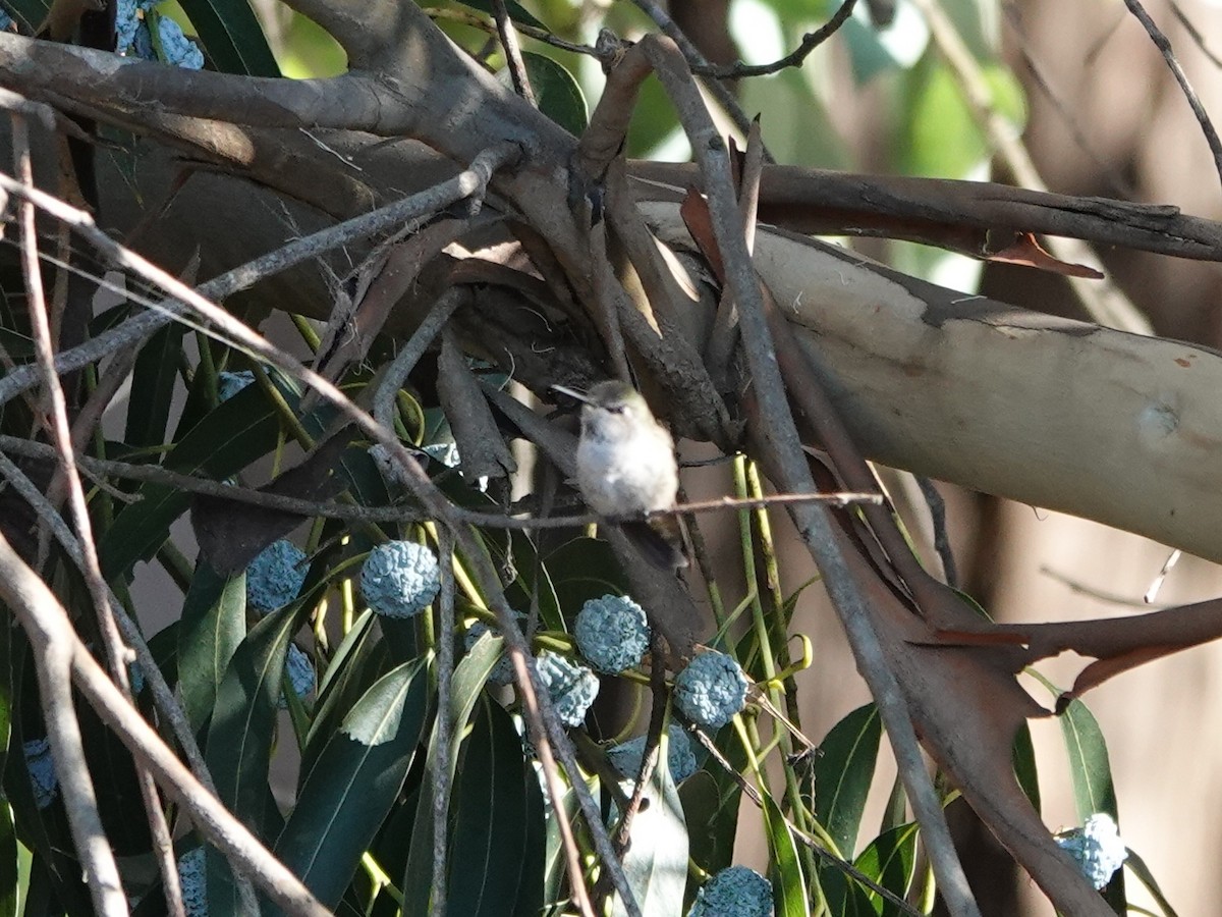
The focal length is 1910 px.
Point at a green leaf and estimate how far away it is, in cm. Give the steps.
Position in the image: (190, 456)
Opposite edges: (103, 574), (267, 399)
Span in pixels = sqrt((267 - 103)^2 + (574 - 399)^2) = 240 px
Physical span ≈ 7.7 cm
Distance from the camera = focal length * physical span / span in pixels = 1910 * 7.7 / 240 = 61.3 cm
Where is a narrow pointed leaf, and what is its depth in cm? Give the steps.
Position in the image: (208, 637)
Opposite edges: (193, 725), (219, 575)
Span in pixels = sqrt((219 - 193)^2 + (725 - 575)^2) = 152 px
Physical span ≈ 5.1 cm
Distance from the camera = focal length * physical span / span in pixels = 1910 * 5.1 / 152 = 64.1 cm
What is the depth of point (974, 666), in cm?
47.3
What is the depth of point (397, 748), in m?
0.57
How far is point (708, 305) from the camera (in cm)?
52.3
